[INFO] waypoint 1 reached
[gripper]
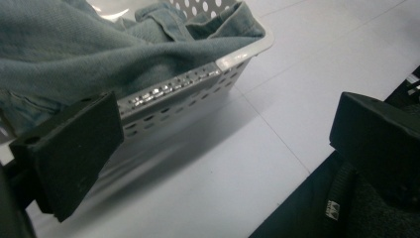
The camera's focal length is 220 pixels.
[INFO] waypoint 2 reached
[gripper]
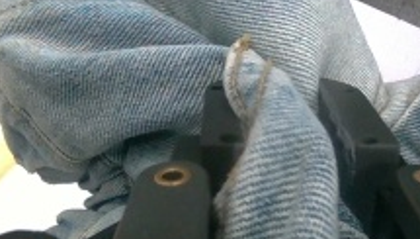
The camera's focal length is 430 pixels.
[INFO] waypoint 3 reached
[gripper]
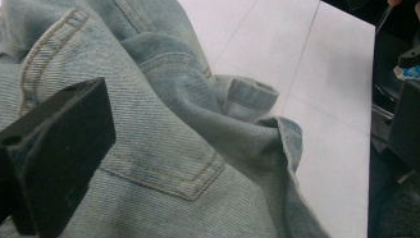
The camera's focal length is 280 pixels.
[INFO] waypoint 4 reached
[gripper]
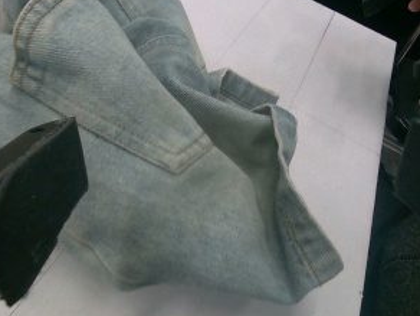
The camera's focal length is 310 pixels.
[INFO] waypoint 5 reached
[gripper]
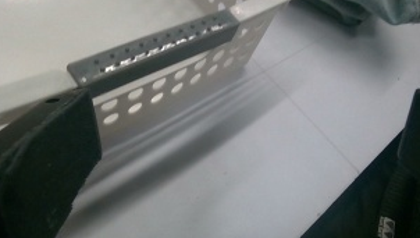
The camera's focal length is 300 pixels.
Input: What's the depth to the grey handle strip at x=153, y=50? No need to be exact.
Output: 12 centimetres
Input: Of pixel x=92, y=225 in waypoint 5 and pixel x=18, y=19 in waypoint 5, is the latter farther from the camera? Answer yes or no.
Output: yes
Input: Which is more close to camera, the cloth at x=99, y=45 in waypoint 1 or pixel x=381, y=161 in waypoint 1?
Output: pixel x=381, y=161 in waypoint 1
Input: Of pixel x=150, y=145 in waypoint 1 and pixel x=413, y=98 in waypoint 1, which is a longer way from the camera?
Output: pixel x=413, y=98 in waypoint 1
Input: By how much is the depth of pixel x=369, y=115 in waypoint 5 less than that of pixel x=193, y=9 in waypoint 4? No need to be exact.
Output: 14 centimetres
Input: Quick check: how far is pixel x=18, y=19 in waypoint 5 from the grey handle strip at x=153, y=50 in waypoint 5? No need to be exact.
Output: 15 centimetres
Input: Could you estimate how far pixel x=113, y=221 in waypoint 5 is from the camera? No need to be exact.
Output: 17 centimetres
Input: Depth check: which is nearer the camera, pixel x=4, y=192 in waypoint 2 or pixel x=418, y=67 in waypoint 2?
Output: pixel x=4, y=192 in waypoint 2
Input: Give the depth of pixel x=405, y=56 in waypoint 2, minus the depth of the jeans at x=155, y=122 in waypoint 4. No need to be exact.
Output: 35 centimetres
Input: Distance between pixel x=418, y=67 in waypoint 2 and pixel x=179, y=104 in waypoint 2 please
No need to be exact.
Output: 47 centimetres
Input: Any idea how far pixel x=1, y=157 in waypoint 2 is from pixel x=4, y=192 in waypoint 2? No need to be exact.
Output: 4 centimetres
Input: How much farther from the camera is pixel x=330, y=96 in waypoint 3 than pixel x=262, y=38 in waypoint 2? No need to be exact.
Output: 21 centimetres
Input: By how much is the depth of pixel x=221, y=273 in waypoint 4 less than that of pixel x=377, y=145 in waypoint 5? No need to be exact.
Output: 7 centimetres
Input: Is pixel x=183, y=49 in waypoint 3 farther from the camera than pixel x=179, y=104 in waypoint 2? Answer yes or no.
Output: yes
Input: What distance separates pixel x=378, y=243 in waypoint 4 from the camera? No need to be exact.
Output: 26 centimetres
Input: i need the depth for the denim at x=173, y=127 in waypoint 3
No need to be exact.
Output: 14 centimetres
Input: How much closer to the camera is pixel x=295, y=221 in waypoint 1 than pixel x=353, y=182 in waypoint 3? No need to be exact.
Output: 8 centimetres
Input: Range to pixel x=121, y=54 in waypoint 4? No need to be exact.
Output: 15 centimetres
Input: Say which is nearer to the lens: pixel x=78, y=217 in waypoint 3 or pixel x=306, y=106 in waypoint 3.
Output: pixel x=78, y=217 in waypoint 3
